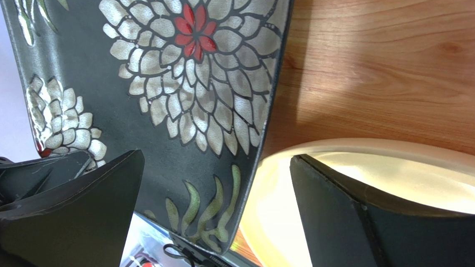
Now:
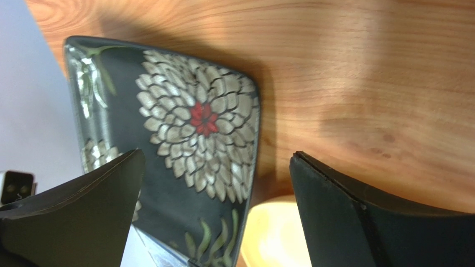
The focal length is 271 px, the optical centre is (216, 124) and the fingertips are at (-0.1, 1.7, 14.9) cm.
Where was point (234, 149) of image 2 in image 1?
[240, 75]
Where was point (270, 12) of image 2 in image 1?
out of view
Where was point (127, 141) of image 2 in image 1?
[87, 79]
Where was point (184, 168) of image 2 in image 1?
[165, 112]
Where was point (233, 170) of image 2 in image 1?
[236, 108]
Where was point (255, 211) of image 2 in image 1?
[267, 164]
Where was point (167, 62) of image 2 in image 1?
out of view
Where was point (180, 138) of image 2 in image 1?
[160, 67]
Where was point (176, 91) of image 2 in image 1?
out of view
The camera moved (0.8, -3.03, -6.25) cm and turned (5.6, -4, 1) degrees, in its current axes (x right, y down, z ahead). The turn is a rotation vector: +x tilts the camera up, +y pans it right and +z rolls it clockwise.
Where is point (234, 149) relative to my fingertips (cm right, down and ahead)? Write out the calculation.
Same point in image 1: (240, 75)
Lens distortion: small
Without the rotation = (240, 75) rotated by (-5.6, 4, -1) degrees = (258, 101)
Disparity in y = 101 − 149 = -48 px
Pixels from centre = 101 − 124 = -23 px
Depth = (focal length × move down − pixels from centre × move ahead) / disparity = (271 × (-3.03) − (-23) × (-6.25)) / (-48) = (-821.13 − 143.75) / (-48) = -964.88 / (-48) = 20.1 cm
Right of the camera = (x − centre x) × depth / focal length = (234 − 216) × 20.1 / 271 = 1.3 cm
Down from the camera = (y − centre y) × depth / focal length = (149 − 124) × 20.1 / 271 = 1.9 cm
Offset = (right, down, depth) − fingertips = (1.3, 1.9, 20.1) − (-0.1, 1.7, 14.9) = (1.4, 0.2, 5.2) cm
Would the fingertips close on that exact spot? no
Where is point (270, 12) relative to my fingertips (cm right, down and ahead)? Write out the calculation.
Same point in image 1: out of view, so can't triangulate
Depth by eye ≈ 13.9 cm
Right of the camera = (x − centre x) × depth / focal length = (270 − 216) × 13.9 / 271 = 2.8 cm
Down from the camera = (y − centre y) × depth / focal length = (12 − 124) × 13.9 / 271 = -5.7 cm
Offset = (right, down, depth) − fingertips = (2.8, -5.7, 13.9) − (-0.1, 1.7, 14.9) = (2.9, -7.4, -1.0) cm
Would the fingertips close on that exact spot? no
